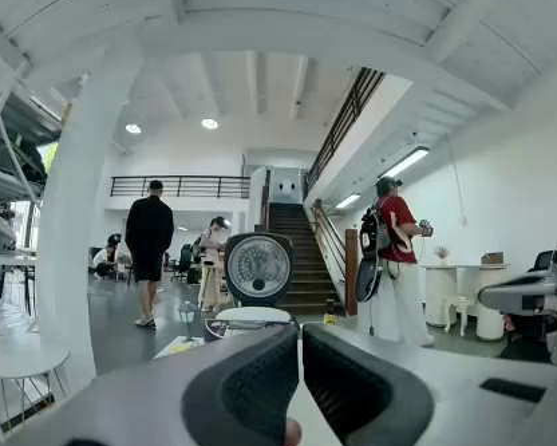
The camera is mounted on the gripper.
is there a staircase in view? Yes, there's a staircase near the middle of the room.
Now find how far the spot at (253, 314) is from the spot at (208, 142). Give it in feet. 20.5 feet.
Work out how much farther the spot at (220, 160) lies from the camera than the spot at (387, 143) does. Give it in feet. 10.3 feet.
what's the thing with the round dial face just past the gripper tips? a dial scale
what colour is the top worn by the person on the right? red
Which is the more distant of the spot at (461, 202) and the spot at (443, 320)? The spot at (461, 202).
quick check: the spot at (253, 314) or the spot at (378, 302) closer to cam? The spot at (253, 314).
